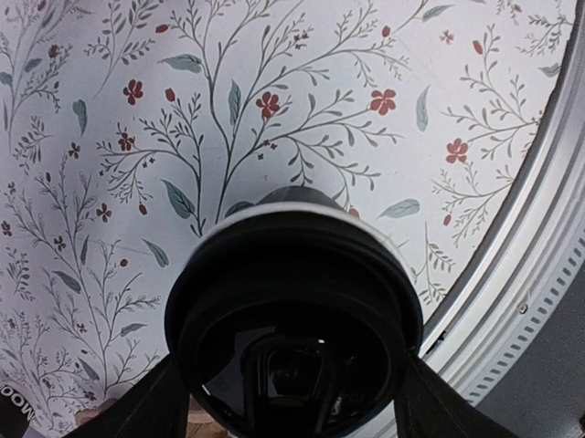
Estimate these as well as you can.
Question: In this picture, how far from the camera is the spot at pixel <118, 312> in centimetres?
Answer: 23.3 cm

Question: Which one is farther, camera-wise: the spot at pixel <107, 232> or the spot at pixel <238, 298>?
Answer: The spot at pixel <107, 232>

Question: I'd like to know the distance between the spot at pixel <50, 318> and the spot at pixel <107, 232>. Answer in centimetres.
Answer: 13.9 cm

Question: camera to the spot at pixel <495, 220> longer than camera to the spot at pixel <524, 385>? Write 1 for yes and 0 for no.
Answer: 0

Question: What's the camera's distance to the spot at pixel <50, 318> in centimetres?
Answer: 24.0 cm

